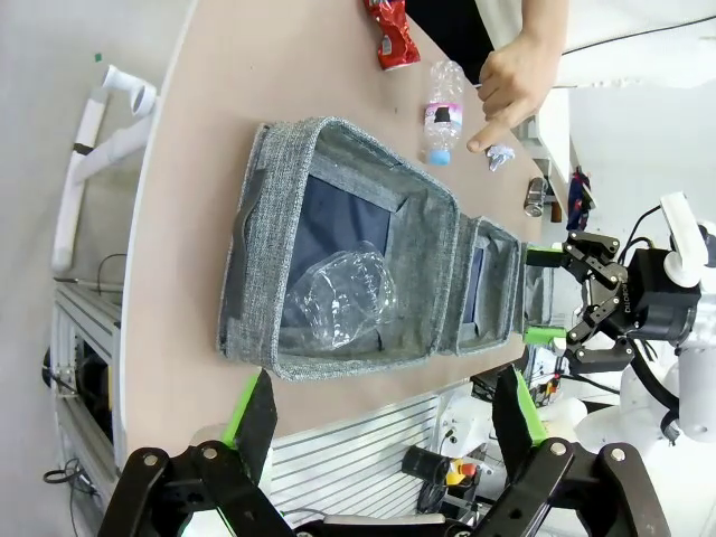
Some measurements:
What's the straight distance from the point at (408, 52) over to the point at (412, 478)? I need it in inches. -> Around 40.7 in
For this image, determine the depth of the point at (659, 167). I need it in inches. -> Around 121.9 in
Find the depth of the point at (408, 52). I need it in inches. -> Around 18.5 in
